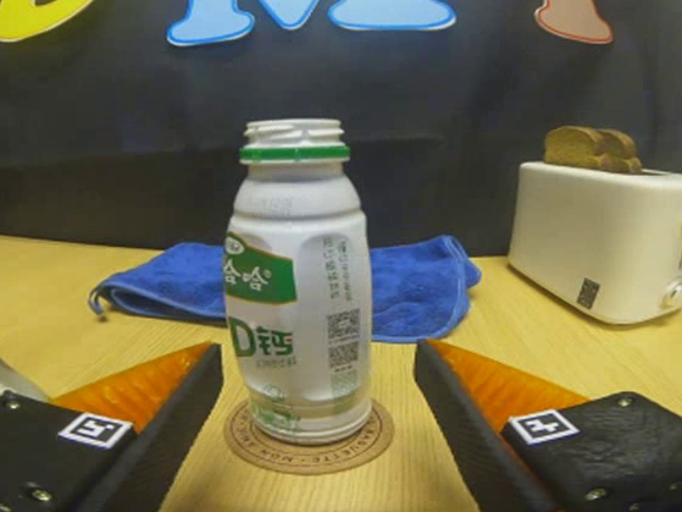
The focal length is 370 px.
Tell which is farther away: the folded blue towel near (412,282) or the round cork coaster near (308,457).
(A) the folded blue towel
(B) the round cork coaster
(A) the folded blue towel
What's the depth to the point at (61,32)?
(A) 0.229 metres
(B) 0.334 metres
(B) 0.334 metres
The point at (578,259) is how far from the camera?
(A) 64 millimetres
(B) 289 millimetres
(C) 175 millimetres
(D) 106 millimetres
(B) 289 millimetres
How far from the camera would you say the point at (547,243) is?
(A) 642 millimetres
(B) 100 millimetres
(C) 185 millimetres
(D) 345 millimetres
(D) 345 millimetres
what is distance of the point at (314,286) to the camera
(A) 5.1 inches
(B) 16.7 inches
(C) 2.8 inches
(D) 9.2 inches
(A) 5.1 inches
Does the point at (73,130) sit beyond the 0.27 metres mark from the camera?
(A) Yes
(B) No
(A) Yes
